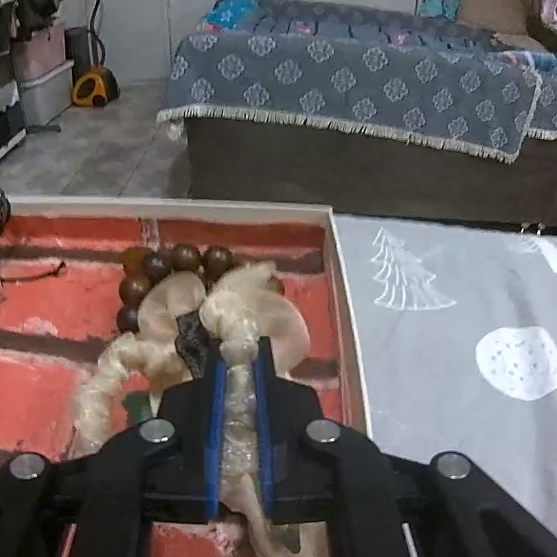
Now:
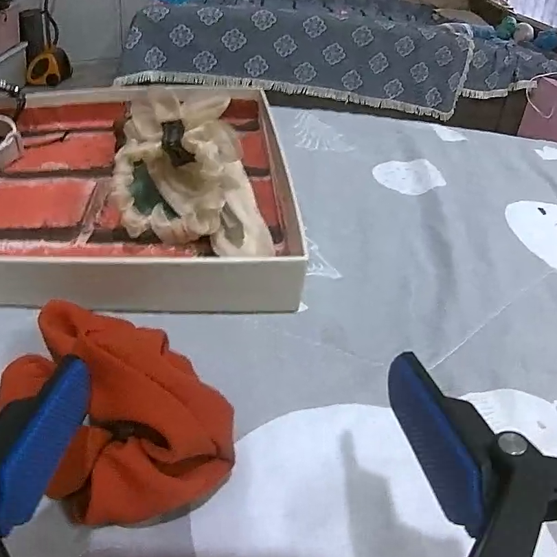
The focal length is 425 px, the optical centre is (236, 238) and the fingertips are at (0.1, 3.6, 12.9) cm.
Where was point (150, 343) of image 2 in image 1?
out of view
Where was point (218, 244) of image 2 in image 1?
[260, 545]
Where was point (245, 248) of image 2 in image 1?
out of view
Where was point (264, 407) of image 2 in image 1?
out of view
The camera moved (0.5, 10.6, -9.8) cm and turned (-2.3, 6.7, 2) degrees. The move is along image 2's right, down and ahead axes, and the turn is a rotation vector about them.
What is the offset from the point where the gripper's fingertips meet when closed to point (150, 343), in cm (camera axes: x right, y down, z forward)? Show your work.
Match in image 1: out of view, so can't triangulate
Depth by eye ≈ 13.6 cm
Right of the camera = (x − centre x) × depth / focal length = (150 − 236) × 13.6 / 425 = -2.8 cm
Down from the camera = (y − centre y) × depth / focal length = (343 − 238) × 13.6 / 425 = 3.4 cm
Offset = (right, down, depth) − fingertips = (-2.8, 3.4, 13.6) − (0.1, 3.6, 12.9) = (-2.9, -0.2, 0.7) cm
Between the fingers? maybe
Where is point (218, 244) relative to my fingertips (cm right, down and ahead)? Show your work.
Match in image 1: (260, 545)
Lens distortion: too large to triangulate
Depth by eye ≈ 23.1 cm
Right of the camera = (x − centre x) × depth / focal length = (218 − 236) × 23.1 / 425 = -1.0 cm
Down from the camera = (y − centre y) × depth / focal length = (244 − 238) × 23.1 / 425 = 0.3 cm
Offset = (right, down, depth) − fingertips = (-1.0, 0.3, 23.1) − (0.1, 3.6, 12.9) = (-1.1, -3.3, 10.2) cm
Between the fingers? no
